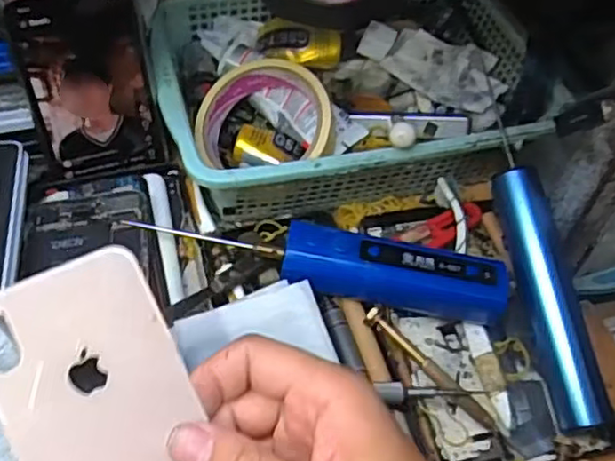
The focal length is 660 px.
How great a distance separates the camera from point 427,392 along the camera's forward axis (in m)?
0.365

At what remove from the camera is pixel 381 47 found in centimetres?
49.7

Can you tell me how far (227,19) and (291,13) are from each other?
0.049m

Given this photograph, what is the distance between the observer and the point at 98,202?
405 millimetres

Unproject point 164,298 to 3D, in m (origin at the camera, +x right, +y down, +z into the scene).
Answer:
(-0.083, 0.039, 0.380)

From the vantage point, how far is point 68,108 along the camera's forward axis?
39.9cm

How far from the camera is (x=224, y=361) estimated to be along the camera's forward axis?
26.7 centimetres

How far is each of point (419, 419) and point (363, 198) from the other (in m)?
0.155

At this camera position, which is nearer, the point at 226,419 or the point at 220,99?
the point at 226,419

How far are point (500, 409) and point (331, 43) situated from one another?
0.926ft

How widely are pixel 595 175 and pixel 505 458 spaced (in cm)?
16.2

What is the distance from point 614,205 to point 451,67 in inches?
6.93

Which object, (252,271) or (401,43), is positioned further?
(401,43)

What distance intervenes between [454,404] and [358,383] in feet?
0.466

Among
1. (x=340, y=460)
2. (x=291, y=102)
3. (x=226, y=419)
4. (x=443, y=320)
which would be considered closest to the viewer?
(x=340, y=460)

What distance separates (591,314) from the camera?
42.7 centimetres

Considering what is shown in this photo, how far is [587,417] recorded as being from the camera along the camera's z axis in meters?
0.359

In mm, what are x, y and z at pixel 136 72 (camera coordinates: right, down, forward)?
(-106, -98, 403)

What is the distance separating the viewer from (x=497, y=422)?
37.3 centimetres

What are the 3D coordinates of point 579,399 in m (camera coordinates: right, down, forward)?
(0.148, 0.092, 0.362)

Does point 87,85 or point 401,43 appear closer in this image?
point 87,85

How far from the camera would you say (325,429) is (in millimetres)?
250

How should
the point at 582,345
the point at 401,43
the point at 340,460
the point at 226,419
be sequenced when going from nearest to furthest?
the point at 340,460
the point at 226,419
the point at 582,345
the point at 401,43
